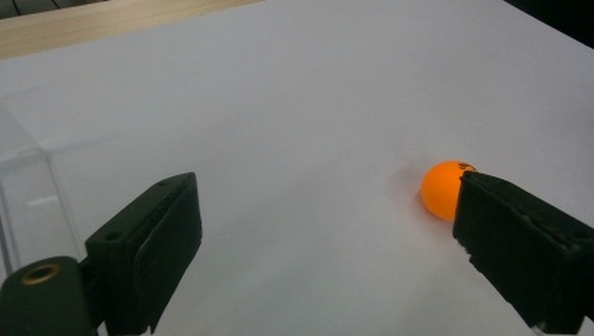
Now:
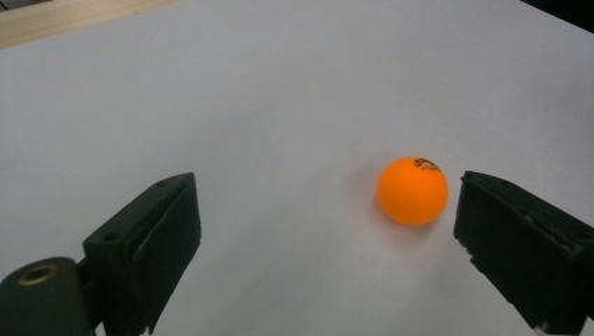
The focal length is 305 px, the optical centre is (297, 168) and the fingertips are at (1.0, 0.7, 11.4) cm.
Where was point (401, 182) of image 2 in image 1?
[445, 182]
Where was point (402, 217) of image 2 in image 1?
[443, 213]
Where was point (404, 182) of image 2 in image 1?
[448, 182]
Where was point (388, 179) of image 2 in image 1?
[433, 180]
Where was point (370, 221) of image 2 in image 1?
[410, 217]
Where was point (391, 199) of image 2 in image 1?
[435, 197]
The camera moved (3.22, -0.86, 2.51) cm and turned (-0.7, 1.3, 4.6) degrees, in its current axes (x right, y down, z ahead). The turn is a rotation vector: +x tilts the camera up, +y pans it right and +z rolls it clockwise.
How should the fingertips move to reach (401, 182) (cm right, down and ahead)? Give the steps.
Match in image 1: (445, 182)
Lens distortion: small
Without the rotation = (445, 182) rotated by (0.7, -1.3, -4.6) degrees = (437, 167)
Disparity in x = 437 − 401 = 36 px
Pixels from centre = 437 − 297 = 140 px
Depth = (focal length × move right − pixels from centre × move ahead) ÷ disparity = (305 × 3.22 − 140 × 2.51) ÷ 36 = (982.1 − 351.4) ÷ 36 = 630.7 ÷ 36 = 17.5 cm
Right of the camera = (x − centre x) × depth ÷ focal length = (401 − 297) × 17.5 ÷ 305 = 6.0 cm
Down from the camera = (y − centre y) × depth ÷ focal length = (182 − 168) × 17.5 ÷ 305 = 0.8 cm
Offset = (right, down, depth) − fingertips = (6.0, 0.8, 17.5) − (1.0, 0.7, 11.4) = (5.0, 0.1, 6.1) cm
If I closed now, would that point be between the fingertips? no
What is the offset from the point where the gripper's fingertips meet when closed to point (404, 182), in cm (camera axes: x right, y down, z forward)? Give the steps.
Match in image 1: (448, 182)
Lens distortion: small
Without the rotation = (448, 182) rotated by (0.7, -1.3, -4.6) degrees = (440, 166)
Disparity in x = 440 − 404 = 36 px
Pixels from centre = 440 − 297 = 143 px
Depth = (focal length × move right − pixels from centre × move ahead) ÷ disparity = (305 × 3.22 − 143 × 2.51) ÷ 36 = (982.1 − 358.93) ÷ 36 = 623.17 ÷ 36 = 17.3 cm
Right of the camera = (x − centre x) × depth ÷ focal length = (404 − 297) × 17.3 ÷ 305 = 6.1 cm
Down from the camera = (y − centre y) × depth ÷ focal length = (182 − 168) × 17.3 ÷ 305 = 0.8 cm
Offset = (right, down, depth) − fingertips = (6.1, 0.8, 17.3) − (1.0, 0.7, 11.4) = (5.1, 0.1, 5.9) cm
If I closed now, would that point be between the fingertips? no
